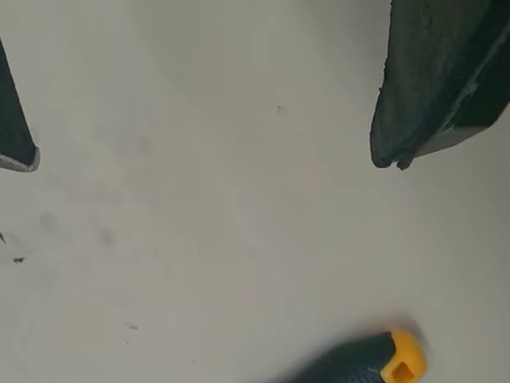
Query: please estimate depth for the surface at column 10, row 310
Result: around 0.207 meters
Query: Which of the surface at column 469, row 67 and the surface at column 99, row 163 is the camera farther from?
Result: the surface at column 99, row 163
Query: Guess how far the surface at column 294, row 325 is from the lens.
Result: around 0.203 meters
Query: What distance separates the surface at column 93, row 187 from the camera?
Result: around 0.186 meters
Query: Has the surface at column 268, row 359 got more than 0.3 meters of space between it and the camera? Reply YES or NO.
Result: NO
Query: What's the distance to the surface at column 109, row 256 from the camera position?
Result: around 0.196 meters
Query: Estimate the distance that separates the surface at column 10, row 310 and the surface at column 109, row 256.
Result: around 0.056 meters
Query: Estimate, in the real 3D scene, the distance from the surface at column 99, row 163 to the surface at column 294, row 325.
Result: around 0.103 meters
